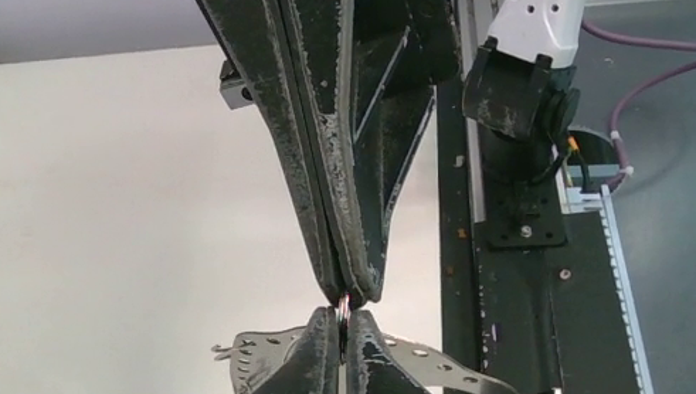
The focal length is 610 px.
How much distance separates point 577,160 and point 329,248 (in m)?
0.530

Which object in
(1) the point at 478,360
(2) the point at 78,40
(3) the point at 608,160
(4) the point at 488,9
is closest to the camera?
(1) the point at 478,360

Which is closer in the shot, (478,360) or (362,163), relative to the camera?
(362,163)

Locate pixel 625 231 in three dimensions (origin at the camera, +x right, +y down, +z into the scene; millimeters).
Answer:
(255, 32, 556)

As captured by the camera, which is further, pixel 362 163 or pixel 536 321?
pixel 536 321

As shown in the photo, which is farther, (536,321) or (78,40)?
(78,40)

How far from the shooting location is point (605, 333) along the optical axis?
19.53 inches

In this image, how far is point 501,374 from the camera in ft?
1.606

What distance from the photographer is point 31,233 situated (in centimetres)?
67.0

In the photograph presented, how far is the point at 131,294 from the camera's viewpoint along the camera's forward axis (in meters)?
0.599

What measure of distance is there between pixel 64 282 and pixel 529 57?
495 mm

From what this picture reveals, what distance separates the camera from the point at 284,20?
143 millimetres

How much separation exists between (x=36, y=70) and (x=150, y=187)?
1.050 feet

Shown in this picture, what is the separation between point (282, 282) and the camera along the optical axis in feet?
1.905

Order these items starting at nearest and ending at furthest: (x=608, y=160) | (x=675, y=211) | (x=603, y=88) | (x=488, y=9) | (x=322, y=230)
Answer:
(x=322, y=230) < (x=675, y=211) < (x=608, y=160) < (x=603, y=88) < (x=488, y=9)

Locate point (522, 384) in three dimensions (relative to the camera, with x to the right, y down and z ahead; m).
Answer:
(0.141, 0.152, 0.481)

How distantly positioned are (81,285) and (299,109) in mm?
552

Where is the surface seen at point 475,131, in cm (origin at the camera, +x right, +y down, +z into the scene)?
(13.7, -7.0, 66.3)

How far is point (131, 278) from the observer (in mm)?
611

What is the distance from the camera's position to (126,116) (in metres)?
0.769

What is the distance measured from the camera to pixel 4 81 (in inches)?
33.69

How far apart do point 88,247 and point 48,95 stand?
28.3 centimetres

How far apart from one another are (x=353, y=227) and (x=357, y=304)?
0.060ft
